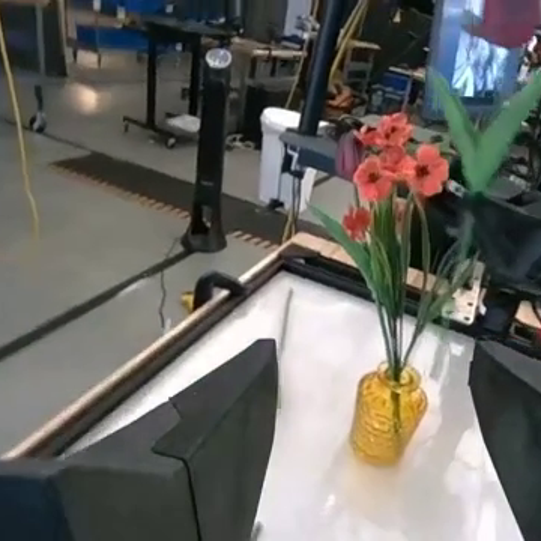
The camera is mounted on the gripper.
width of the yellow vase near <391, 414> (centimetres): 6.6
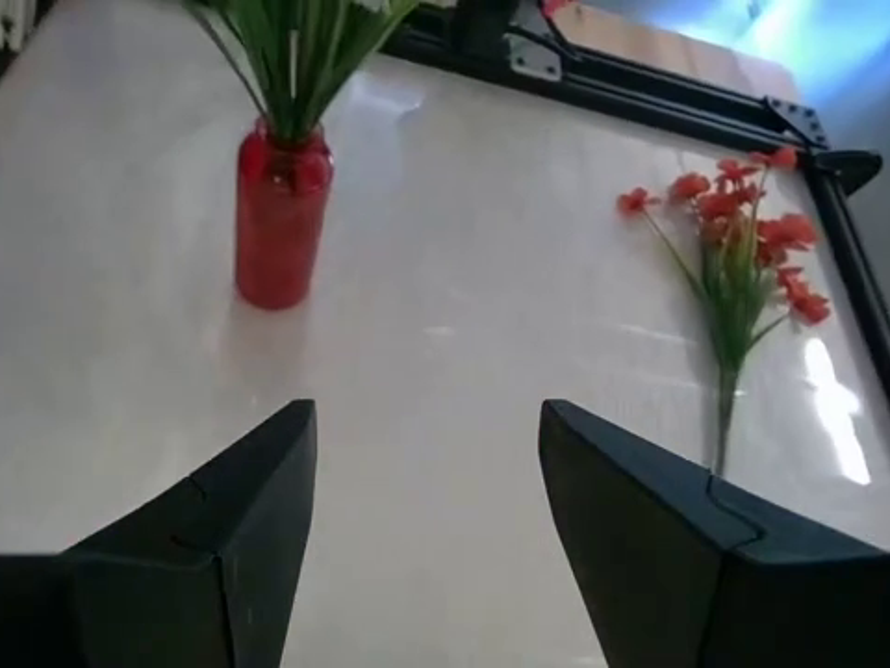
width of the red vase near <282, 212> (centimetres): 4.8
